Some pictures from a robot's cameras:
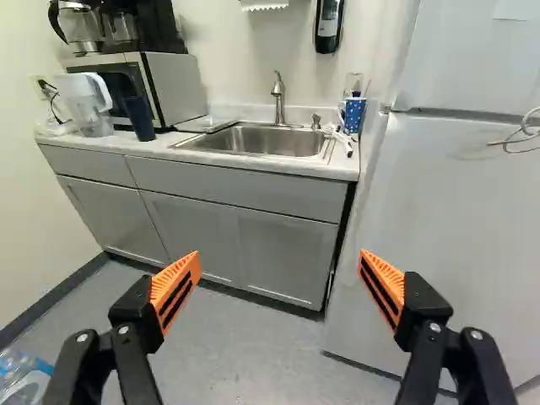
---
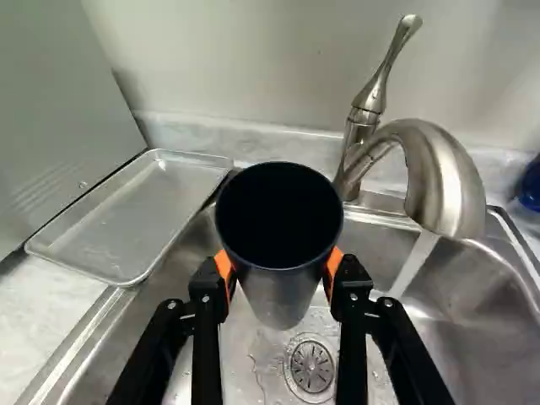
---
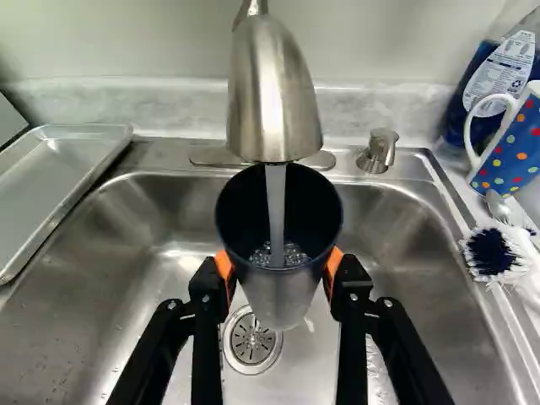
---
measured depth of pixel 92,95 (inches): 14
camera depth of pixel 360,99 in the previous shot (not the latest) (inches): 11
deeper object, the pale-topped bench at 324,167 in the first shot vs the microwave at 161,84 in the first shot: microwave
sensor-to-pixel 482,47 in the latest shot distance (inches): 9
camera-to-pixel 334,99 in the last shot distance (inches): 13
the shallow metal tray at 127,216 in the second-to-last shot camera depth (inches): 14
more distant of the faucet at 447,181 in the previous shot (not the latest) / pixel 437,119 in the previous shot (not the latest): pixel 437,119 in the previous shot (not the latest)
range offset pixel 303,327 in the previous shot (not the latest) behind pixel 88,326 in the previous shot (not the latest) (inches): 7
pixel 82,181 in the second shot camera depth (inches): 14
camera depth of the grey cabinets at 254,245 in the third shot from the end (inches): 33
